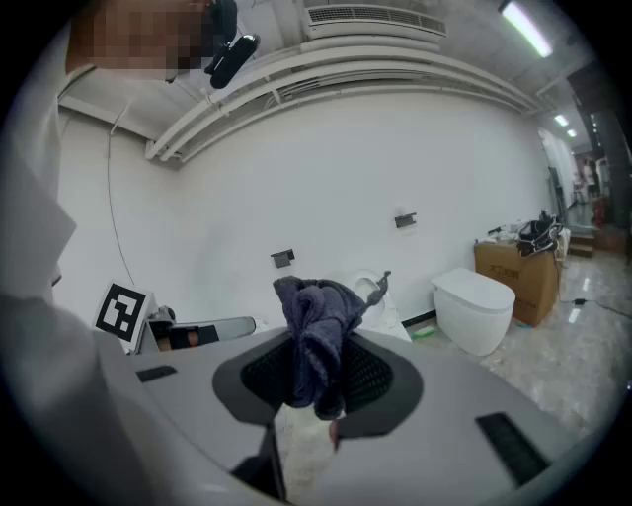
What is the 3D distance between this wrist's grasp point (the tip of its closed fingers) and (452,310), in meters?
1.332

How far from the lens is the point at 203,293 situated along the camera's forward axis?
1.495 m

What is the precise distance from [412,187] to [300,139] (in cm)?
113.3

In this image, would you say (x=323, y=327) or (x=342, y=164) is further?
(x=342, y=164)

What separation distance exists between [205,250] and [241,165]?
0.986 m

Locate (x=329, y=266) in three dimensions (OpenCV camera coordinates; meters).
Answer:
(0.092, 0.109, 1.330)

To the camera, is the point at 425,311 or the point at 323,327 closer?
the point at 323,327

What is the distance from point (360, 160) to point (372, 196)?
348mm

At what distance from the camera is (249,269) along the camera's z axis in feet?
4.592

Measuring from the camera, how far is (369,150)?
1170 millimetres

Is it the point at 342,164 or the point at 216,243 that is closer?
the point at 342,164

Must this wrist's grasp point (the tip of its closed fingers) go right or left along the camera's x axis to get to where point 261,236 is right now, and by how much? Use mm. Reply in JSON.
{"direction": "left", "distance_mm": 539}

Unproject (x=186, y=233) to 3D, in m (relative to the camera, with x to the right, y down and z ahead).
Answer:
(-1.581, -0.244, 1.424)

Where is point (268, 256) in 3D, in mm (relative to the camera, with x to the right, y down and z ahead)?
(-481, 22, 1368)

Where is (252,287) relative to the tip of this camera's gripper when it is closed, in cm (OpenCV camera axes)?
(-66.7, 28.0, 131.0)

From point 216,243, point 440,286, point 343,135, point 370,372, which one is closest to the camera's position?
point 370,372

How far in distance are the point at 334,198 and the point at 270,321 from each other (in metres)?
1.371

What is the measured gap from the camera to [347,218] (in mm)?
1268

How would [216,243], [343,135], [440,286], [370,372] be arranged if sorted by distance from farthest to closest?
[216,243], [343,135], [440,286], [370,372]

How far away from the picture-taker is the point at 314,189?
1260 millimetres

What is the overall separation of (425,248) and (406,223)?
0.990 ft

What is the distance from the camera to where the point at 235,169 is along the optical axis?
1297mm

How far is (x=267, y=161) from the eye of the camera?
1263 millimetres

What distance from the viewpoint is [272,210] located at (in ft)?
4.313

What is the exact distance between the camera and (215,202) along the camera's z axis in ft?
4.437

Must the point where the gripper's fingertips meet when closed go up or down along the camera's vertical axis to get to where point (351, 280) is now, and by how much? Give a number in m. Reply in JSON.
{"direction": "down", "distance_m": 0.127}

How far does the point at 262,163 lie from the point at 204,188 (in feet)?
2.423
